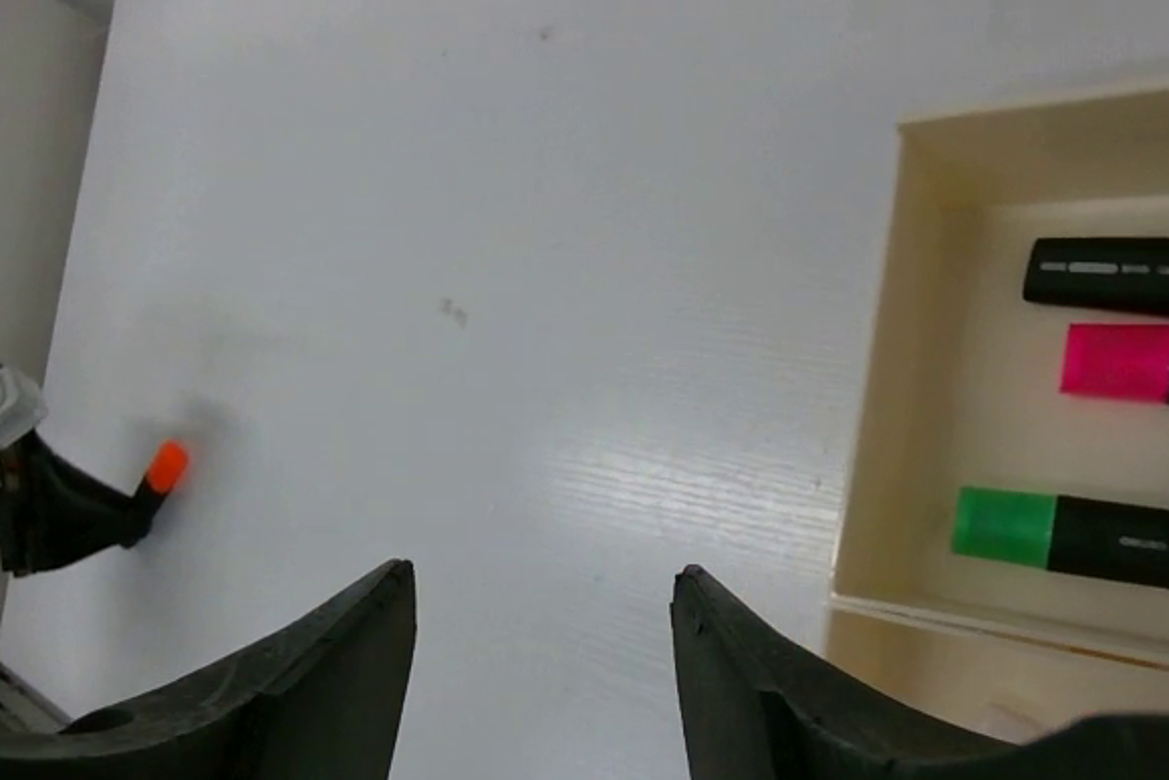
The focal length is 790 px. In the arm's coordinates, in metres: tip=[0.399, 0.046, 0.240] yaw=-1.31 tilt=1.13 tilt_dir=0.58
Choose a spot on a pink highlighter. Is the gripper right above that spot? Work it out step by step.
Pink highlighter: pixel (1121, 361)
Going straight down, the gripper lands at: (856, 593)
Error right in the picture ≈ 0.099 m
Error up in the picture ≈ 0.078 m
Picture right, in the arm's axes = (cos(yaw), sin(yaw)) = (cos(-1.31), sin(-1.31)) = (0.258, -0.966)
Picture up, in the arm's axes = (-sin(yaw), cos(yaw)) = (0.966, 0.258)
Move = error right × picture right + error up × picture up = 0.099 × (0.258, -0.966) + 0.078 × (0.966, 0.258) = (0.101, -0.076) m
Goal = tip + move = (0.399, 0.046) + (0.101, -0.076) = (0.500, -0.030) m
Distance to move = √(0.101² + (-0.076)²) = 0.126 m
Lined up (within 0.02 m)? 0.126 ≥ 0.02, so no
